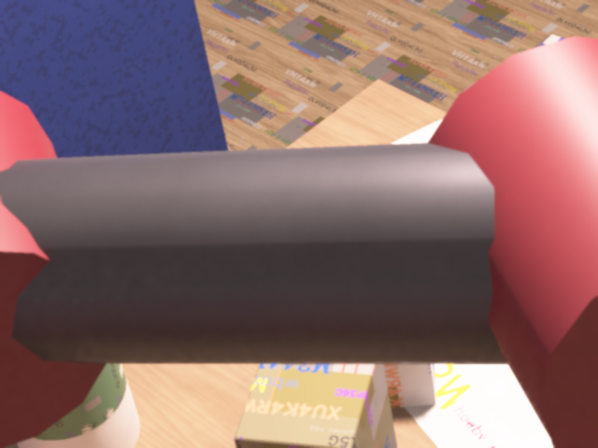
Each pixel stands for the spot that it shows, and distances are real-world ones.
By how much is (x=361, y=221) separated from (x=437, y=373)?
0.479 metres

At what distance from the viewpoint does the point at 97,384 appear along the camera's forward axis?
1048mm

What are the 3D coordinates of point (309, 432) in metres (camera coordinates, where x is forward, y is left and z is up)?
(0.927, -0.006, -0.109)

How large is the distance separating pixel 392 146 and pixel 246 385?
0.476 metres

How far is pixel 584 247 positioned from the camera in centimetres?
58.8

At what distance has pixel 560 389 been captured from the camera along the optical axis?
598 millimetres

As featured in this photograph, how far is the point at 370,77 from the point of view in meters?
2.579

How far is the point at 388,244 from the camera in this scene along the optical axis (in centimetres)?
63.8

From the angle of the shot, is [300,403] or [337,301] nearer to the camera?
[337,301]

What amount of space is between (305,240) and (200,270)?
0.142 feet

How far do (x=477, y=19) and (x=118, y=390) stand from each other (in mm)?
1667

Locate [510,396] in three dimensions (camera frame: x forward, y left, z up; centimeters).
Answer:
(108.7, -12.9, -10.5)

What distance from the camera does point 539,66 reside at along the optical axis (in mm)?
651

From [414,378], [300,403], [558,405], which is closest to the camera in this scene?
[558,405]

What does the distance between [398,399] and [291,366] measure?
0.469ft

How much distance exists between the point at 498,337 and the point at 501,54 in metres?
1.979

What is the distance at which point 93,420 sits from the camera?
1.060 metres

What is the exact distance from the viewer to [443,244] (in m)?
0.631

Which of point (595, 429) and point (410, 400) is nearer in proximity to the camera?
point (595, 429)

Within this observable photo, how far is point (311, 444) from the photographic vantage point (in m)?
0.921

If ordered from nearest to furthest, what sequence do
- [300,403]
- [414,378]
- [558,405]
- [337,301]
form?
[558,405] → [337,301] → [300,403] → [414,378]

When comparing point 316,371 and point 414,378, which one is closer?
point 316,371

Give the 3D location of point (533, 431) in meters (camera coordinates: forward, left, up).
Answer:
(1.064, -0.140, -0.124)
